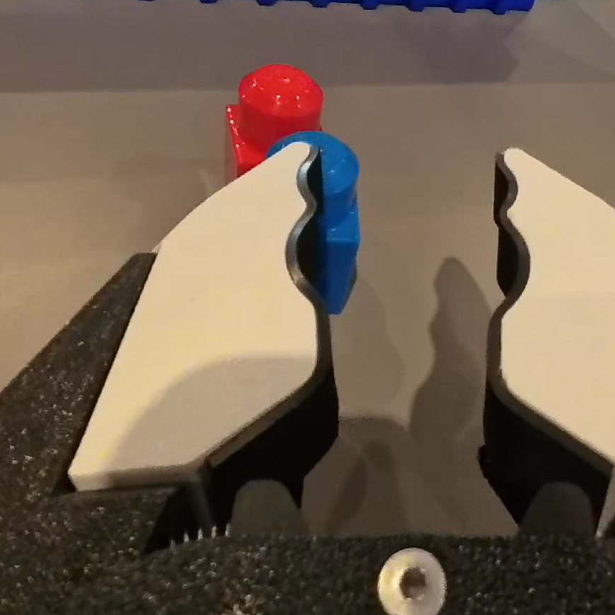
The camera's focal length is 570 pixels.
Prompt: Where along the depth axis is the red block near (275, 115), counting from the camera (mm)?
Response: 170mm

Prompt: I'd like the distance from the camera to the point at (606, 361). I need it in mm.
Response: 70mm

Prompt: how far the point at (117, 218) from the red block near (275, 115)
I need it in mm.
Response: 74mm

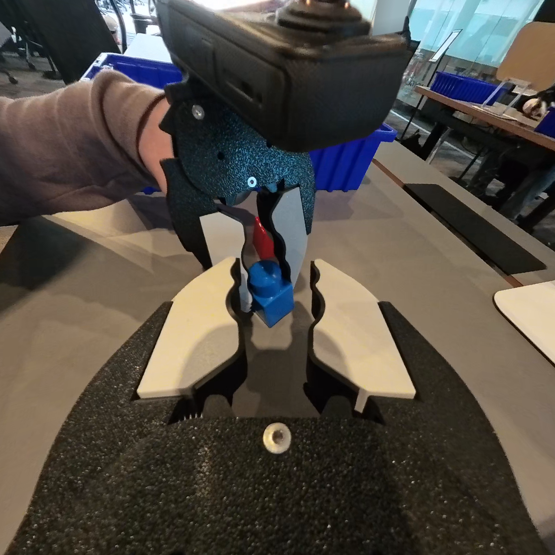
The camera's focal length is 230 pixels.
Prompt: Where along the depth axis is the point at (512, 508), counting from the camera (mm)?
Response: 43mm

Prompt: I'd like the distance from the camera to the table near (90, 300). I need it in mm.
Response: 205mm

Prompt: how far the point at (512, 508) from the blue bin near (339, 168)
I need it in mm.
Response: 401mm

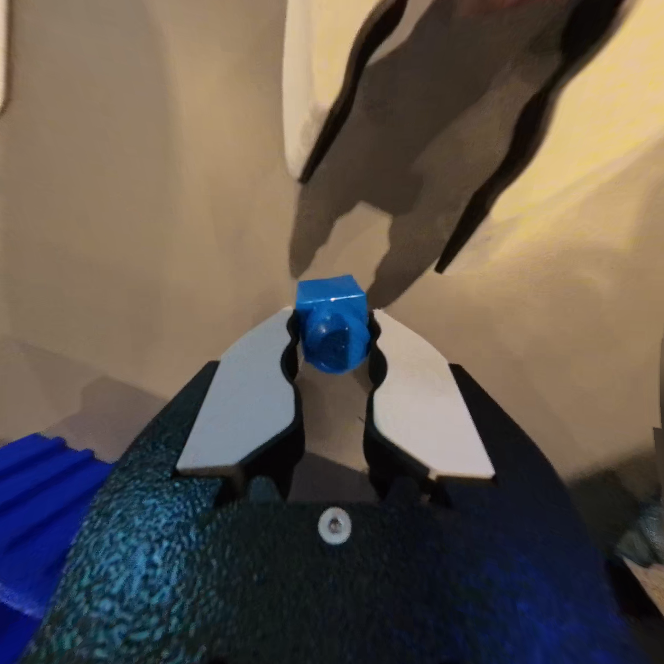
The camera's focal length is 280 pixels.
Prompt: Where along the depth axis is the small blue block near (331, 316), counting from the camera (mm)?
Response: 110mm

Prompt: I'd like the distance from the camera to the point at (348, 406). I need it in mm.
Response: 204mm

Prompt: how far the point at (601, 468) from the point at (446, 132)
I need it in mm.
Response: 230mm

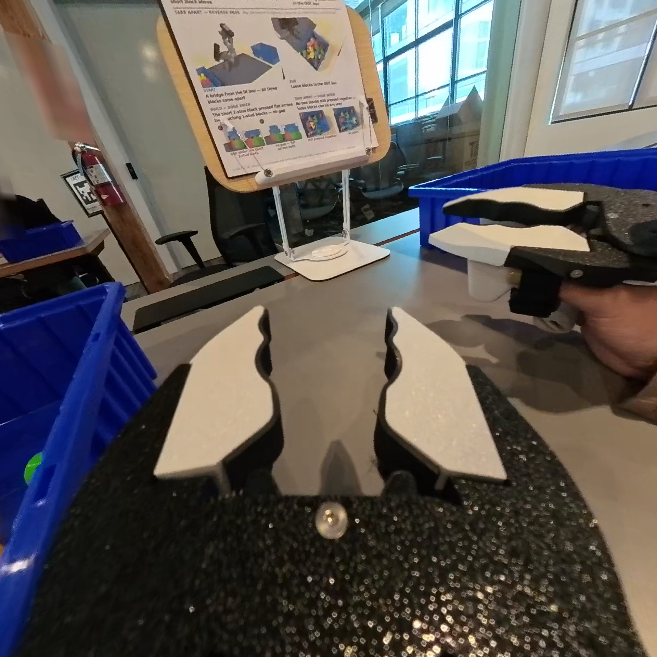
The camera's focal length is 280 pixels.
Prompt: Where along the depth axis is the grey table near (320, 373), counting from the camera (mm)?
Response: 268mm

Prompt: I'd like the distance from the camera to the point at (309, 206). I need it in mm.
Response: 3311mm

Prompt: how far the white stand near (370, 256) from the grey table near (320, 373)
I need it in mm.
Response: 311mm

